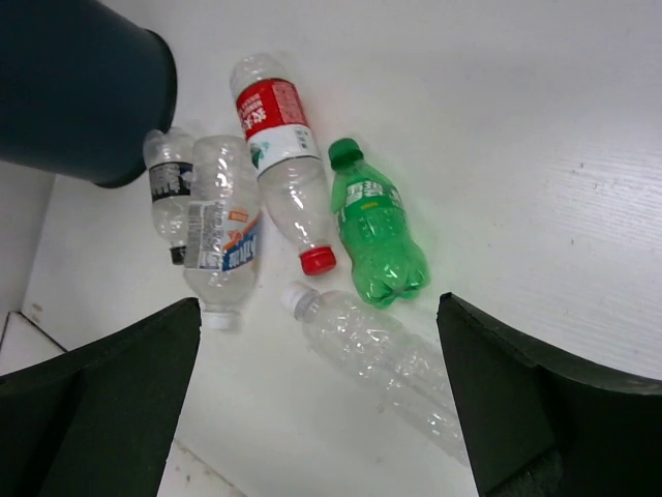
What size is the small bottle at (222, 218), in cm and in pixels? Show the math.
Physical span: about 19.4 cm
Edge pixels: (216, 329), (227, 136)
Apparent span = sqrt((227 - 216)^2 + (329 - 136)^2) = 193 px
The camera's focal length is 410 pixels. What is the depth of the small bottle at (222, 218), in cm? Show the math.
Distance from the camera = focal length * physical span / apparent span = 410 * 19.4 / 193 = 41.2 cm
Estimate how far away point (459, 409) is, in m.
0.12
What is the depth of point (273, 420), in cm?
42.2
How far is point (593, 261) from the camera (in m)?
0.30
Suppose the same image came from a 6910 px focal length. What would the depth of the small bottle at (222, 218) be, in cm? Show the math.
Distance from the camera = focal length * physical span / apparent span = 6910 * 19.4 / 193 = 694.6 cm
